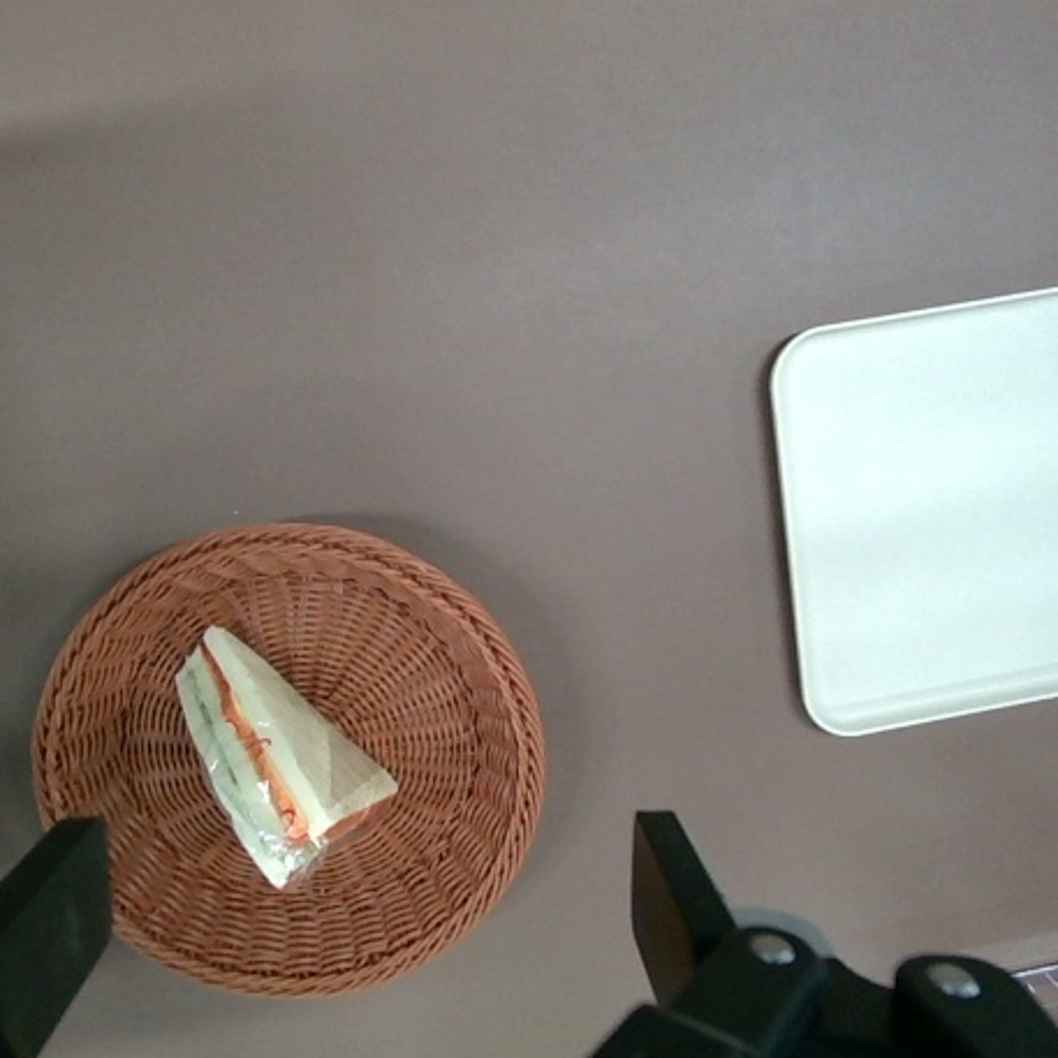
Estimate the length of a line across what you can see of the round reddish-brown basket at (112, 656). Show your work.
Physical size ≈ 29.2 cm
Edge pixels: (150, 559), (436, 955)
Size in the image = √((436 − 150)² + (955 − 559)²) = 488 px
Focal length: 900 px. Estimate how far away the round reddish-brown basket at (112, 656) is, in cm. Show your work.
Distance from the camera = focal length × physical size ÷ size in the image = 900 × 29.2 ÷ 488 = 53.9 cm
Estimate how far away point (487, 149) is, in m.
0.52
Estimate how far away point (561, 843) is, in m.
0.60
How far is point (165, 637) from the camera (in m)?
0.54
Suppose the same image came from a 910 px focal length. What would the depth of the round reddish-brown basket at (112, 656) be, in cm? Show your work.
Distance from the camera = focal length × physical size ÷ size in the image = 910 × 29.2 ÷ 488 = 54.5 cm
